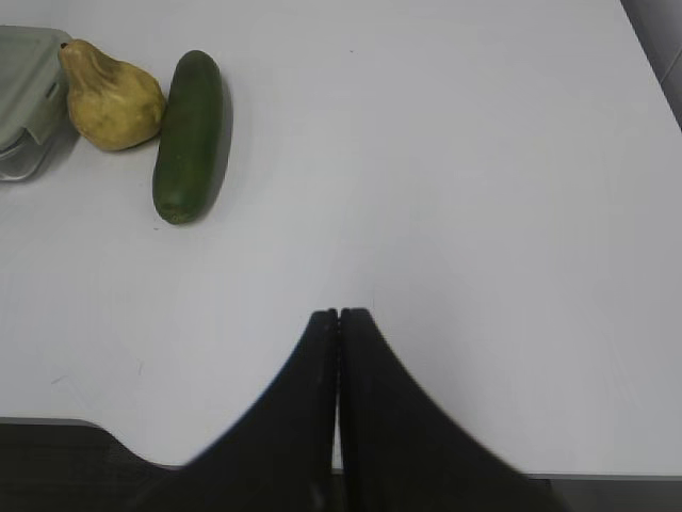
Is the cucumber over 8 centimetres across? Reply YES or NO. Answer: NO.
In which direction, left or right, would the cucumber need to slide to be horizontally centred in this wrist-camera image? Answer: Right.
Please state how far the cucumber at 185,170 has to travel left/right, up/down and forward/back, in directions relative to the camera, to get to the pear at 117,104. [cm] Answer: Left 5.7 centimetres, then up 5.3 centimetres, then forward 1.8 centimetres.
